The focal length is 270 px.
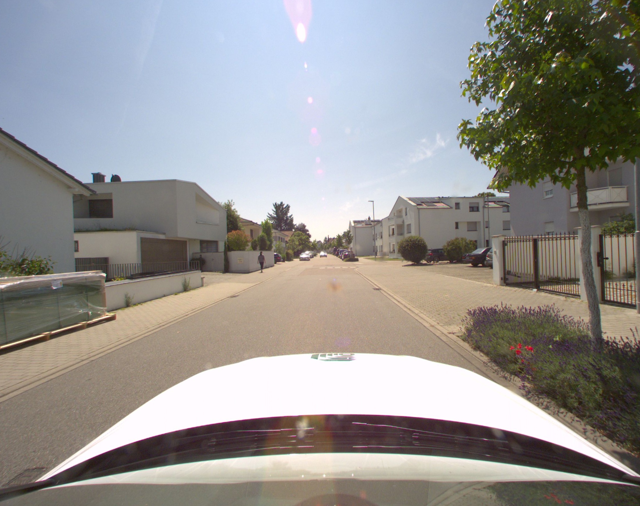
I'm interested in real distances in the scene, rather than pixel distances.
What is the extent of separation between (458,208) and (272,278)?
33950 mm

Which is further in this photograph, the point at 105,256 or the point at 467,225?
the point at 467,225

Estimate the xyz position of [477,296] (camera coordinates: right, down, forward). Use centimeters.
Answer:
(477, 129, 795)

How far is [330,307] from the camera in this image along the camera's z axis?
7.36m

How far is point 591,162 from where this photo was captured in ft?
10.0

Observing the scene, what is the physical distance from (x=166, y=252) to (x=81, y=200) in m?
7.83

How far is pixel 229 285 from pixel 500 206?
138 ft

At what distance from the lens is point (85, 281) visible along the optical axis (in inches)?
249

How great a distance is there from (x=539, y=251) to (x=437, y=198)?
37218 millimetres

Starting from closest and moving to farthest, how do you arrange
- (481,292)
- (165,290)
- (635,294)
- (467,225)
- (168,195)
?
1. (635,294)
2. (481,292)
3. (165,290)
4. (168,195)
5. (467,225)

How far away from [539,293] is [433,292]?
9.50 ft

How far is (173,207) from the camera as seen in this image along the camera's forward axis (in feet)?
62.8

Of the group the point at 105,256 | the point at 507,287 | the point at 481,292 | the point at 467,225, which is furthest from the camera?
the point at 467,225

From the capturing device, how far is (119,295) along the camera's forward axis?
833cm

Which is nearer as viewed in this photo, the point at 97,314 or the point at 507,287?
the point at 97,314

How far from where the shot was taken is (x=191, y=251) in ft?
77.2

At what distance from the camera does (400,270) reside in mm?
18652

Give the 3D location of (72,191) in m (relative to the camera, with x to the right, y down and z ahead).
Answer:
(-9.82, -2.40, 11.03)

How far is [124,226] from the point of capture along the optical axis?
1877cm

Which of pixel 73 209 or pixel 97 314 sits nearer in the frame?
pixel 97 314

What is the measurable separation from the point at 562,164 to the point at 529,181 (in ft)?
1.82

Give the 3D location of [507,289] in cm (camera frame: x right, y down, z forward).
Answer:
(622, 118, 869)

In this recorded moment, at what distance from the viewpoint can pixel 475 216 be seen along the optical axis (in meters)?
39.6
